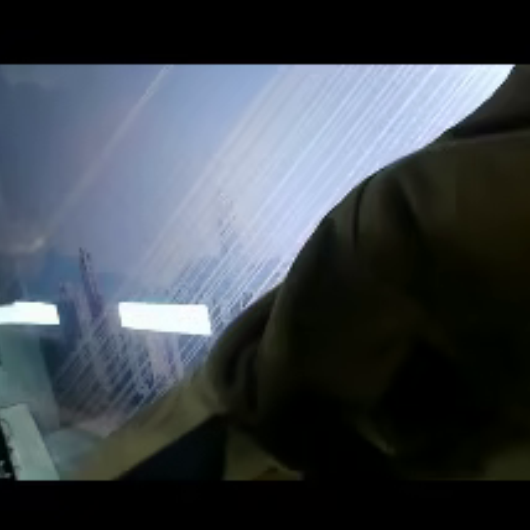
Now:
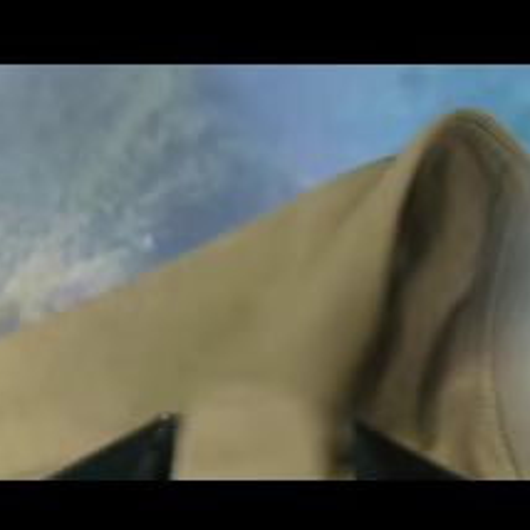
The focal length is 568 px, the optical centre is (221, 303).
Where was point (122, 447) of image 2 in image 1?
on the gripper
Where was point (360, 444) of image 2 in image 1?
on the gripper
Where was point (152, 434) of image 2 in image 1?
on the gripper
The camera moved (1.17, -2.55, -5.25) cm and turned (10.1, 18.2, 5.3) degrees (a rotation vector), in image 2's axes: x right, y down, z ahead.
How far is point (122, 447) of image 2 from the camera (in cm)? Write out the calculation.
In image 1: it moves with the camera, so can't triangulate
Depth by eye ~ 13.3 cm
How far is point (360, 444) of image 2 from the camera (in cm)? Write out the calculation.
In image 1: it moves with the camera, so can't triangulate
Depth by eye ~ 14.0 cm
